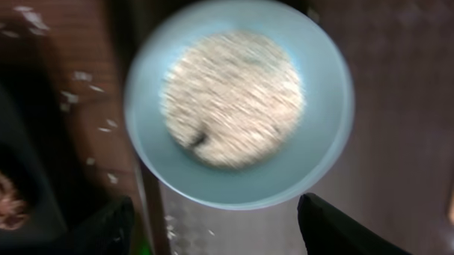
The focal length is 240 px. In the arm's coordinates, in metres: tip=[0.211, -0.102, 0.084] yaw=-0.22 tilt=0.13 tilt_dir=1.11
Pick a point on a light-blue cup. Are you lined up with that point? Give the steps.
Light-blue cup: at (256, 187)
Spot straight below the gripper: (212, 130)
Gap right in the image ≈ 0.030 m
Gap up in the image ≈ -0.034 m
Image right, in the arm's axes = (cos(yaw), sin(yaw)) = (cos(-0.22), sin(-0.22)) = (0.976, -0.218)
Image up, in the arm's axes = (-sin(yaw), cos(yaw)) = (0.218, 0.976)
Move = gap right × image right + gap up × image up = 0.030 × (0.976, -0.218) + (-0.034) × (0.218, 0.976) = (0.022, -0.040) m
Goal = tip + move = (0.211, -0.102) + (0.022, -0.040) = (0.233, -0.142) m
Distance to move = √(0.022² + (-0.040)²) = 0.046 m
Lined up (within 0.02 m)? 0.046 ≥ 0.02, so no
